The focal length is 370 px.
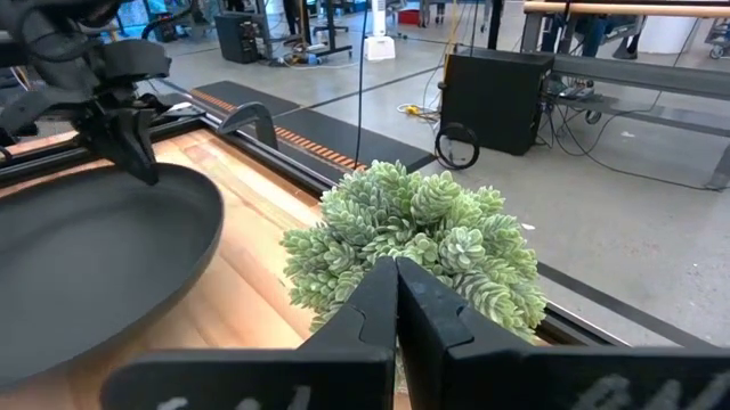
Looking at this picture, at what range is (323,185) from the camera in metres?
0.456

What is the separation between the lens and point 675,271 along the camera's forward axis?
149.8 cm

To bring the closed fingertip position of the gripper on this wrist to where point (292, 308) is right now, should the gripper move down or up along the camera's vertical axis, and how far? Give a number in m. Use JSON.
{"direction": "down", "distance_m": 0.068}

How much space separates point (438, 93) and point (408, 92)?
0.279 meters

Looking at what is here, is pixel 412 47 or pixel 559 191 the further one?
pixel 412 47

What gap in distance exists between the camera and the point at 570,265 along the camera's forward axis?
1.540 m

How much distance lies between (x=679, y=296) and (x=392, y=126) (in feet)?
6.498

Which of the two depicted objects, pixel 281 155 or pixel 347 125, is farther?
pixel 347 125

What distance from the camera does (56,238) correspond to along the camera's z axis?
1.222 feet

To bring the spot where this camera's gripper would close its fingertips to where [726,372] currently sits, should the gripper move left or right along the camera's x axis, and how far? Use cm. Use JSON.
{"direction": "right", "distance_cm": 2.5}

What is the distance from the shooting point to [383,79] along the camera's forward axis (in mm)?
3850

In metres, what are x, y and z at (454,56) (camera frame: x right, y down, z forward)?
(0.553, -0.898, 2.185)

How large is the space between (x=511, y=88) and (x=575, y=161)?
648 mm

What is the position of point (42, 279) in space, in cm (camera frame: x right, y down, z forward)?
(-29.7, 6.7, 34.0)

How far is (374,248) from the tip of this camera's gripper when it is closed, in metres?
0.087

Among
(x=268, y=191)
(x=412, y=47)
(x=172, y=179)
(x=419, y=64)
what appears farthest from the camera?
(x=412, y=47)

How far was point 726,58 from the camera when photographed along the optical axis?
3.454 m

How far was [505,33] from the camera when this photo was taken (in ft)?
12.074

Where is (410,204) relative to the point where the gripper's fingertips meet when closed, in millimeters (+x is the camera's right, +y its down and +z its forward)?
(17, -20, 101)

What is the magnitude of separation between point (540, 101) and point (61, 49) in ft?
7.613

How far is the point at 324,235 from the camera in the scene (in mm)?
217

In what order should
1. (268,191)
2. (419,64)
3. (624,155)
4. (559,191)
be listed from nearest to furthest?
1. (268,191)
2. (559,191)
3. (624,155)
4. (419,64)

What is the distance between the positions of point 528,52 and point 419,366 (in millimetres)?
2538

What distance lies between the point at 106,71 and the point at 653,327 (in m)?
1.664

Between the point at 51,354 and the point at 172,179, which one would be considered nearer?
the point at 51,354

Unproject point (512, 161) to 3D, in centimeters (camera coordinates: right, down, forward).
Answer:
(96.0, -29.3, 233.7)

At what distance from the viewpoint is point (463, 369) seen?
5.5cm
